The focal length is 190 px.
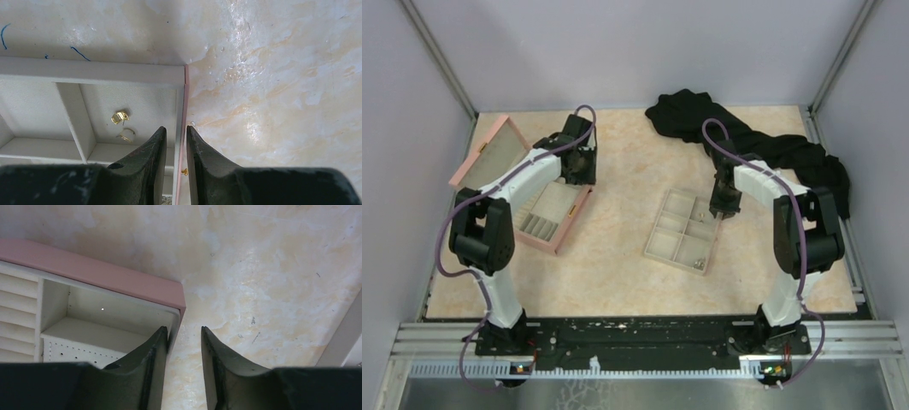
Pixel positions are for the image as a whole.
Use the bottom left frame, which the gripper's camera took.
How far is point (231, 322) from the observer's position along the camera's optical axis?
9.11 inches

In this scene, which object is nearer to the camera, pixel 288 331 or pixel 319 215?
pixel 319 215

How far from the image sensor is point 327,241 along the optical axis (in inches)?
7.94

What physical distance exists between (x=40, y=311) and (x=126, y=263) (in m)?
0.094

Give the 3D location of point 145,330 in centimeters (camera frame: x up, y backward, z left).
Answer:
(-2.3, -18.3, 3.8)

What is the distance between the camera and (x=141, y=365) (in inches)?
2.93

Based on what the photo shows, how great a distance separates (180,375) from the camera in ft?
0.843

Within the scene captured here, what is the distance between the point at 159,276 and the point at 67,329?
0.340 ft

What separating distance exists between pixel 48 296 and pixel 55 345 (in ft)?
0.131

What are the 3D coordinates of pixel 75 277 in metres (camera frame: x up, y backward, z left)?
(0.021, -0.125, 0.075)

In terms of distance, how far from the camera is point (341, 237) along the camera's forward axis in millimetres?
201

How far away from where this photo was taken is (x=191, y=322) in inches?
9.03

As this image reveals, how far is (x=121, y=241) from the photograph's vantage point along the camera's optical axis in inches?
7.62

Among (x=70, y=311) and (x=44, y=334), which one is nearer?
(x=44, y=334)

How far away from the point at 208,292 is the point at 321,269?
134 millimetres

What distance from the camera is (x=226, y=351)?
95 mm

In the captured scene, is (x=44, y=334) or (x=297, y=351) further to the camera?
(x=297, y=351)

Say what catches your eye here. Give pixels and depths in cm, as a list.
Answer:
- pink box (106, 275): 15.2 cm
